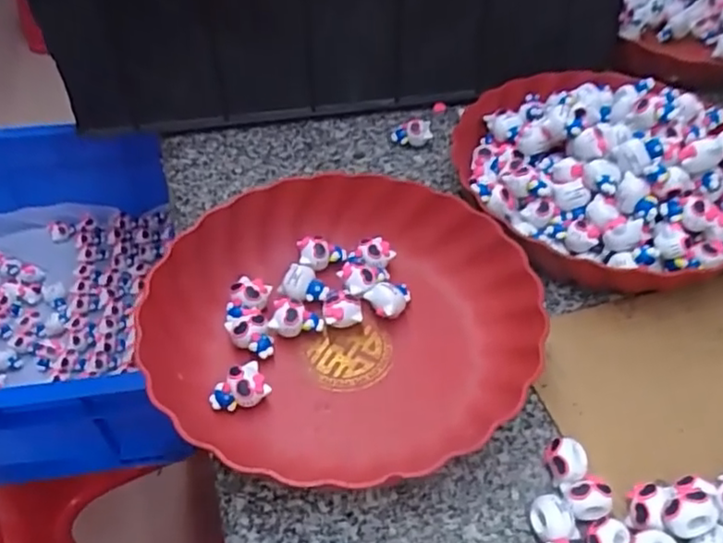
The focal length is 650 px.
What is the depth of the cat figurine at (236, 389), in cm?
39.6
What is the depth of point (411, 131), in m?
0.566
